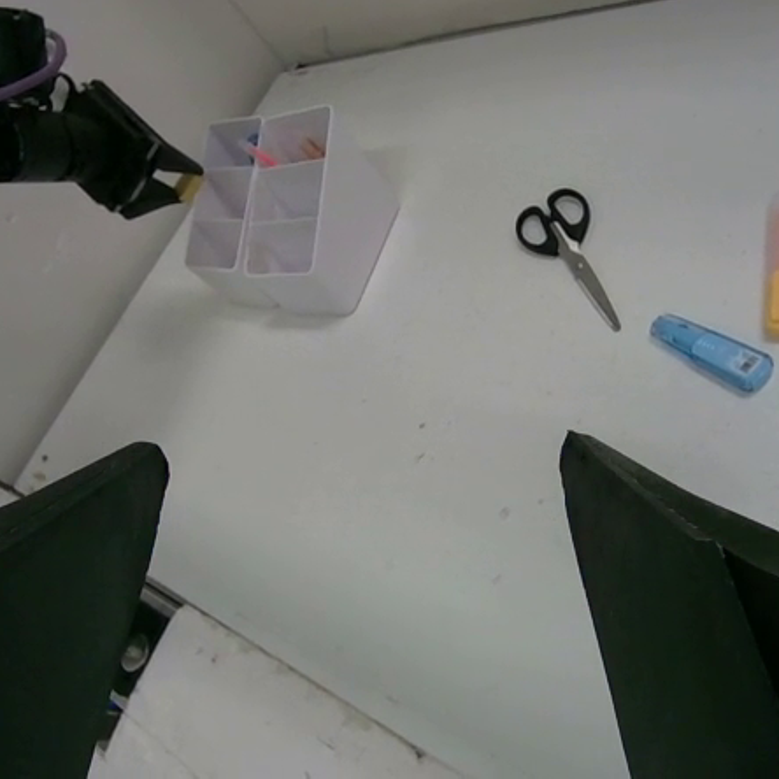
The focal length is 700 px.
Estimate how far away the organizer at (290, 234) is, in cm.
66.9
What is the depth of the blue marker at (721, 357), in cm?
46.7
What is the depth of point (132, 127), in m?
0.593
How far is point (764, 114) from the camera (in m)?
0.544
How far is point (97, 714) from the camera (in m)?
0.113
